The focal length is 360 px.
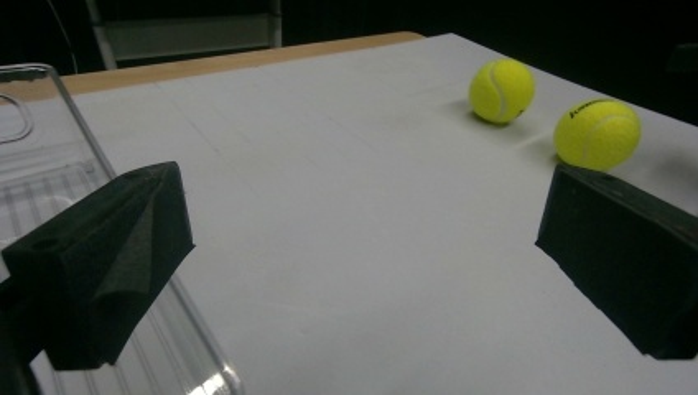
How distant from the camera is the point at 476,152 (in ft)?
1.144

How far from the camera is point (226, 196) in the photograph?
0.257 metres

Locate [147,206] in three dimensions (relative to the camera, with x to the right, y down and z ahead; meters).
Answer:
(-0.039, 0.002, 0.069)

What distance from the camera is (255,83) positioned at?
40.7 cm

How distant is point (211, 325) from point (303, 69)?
35.6 cm

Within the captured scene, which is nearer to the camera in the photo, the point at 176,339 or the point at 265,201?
the point at 176,339

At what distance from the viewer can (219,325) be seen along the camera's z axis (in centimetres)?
18.3

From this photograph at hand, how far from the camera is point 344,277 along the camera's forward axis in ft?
0.708

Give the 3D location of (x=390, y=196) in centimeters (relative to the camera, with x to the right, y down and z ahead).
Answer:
(3.3, -0.1, 28.0)

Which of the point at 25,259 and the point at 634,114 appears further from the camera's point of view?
the point at 634,114

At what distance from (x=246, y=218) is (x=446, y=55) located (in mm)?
475

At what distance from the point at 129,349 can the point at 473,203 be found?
245 mm

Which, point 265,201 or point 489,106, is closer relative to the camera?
point 265,201

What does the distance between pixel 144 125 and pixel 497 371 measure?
32.7cm

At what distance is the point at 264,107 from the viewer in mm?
367

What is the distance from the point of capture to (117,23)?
49.85 inches

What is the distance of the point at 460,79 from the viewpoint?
0.497 meters

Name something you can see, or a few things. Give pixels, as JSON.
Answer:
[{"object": "long clear plastic tray", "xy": [50, 180]}]
